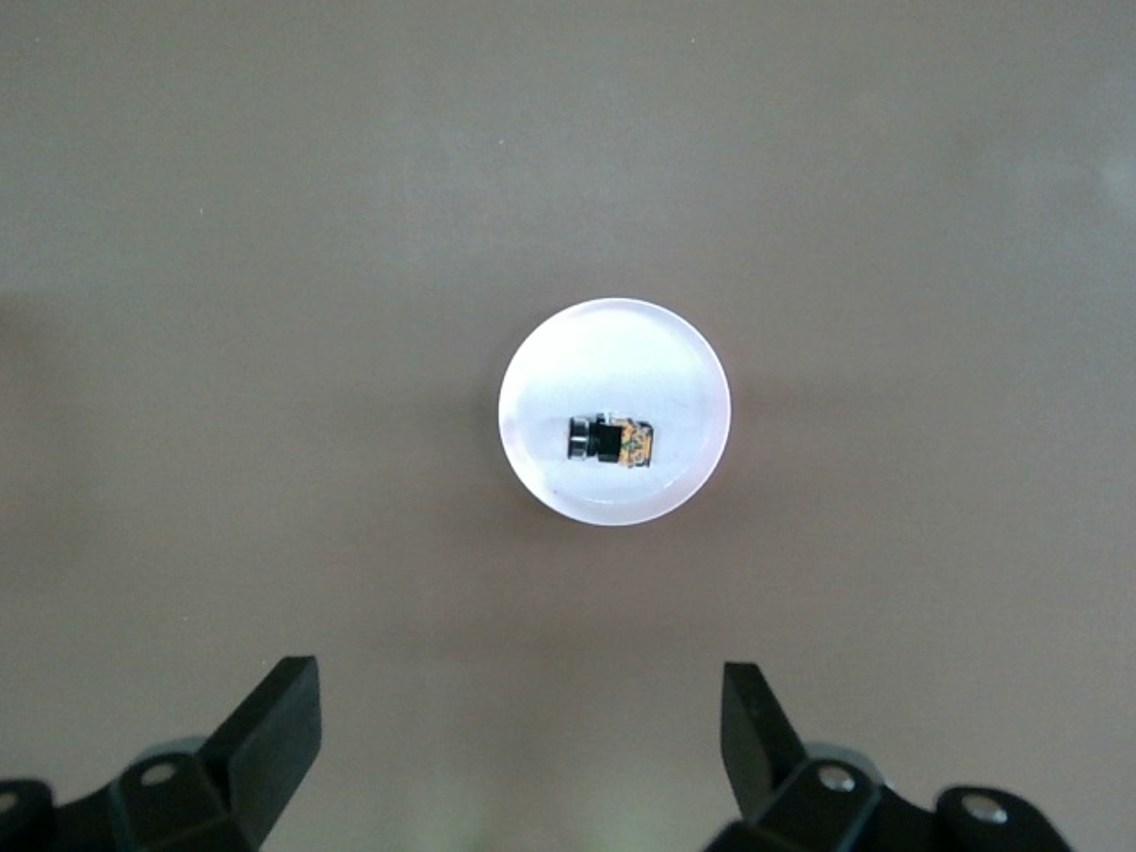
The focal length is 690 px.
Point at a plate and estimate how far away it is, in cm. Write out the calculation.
Location: (609, 355)
Edge pixels: (499, 411), (730, 411)
Apparent span = 730 - 499 = 231 px
Actual span ≈ 18.6 cm
Distance = focal length · actual span / apparent span = 690 · 18.6 / 231 = 55.6 cm
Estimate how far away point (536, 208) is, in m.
0.533
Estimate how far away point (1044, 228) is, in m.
0.535
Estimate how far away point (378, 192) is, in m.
0.530
